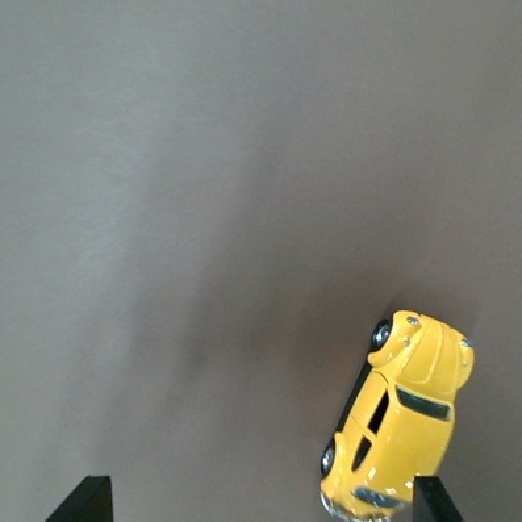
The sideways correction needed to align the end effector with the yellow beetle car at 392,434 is 5.4 cm right.
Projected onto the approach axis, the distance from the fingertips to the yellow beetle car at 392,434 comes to 6.8 cm.
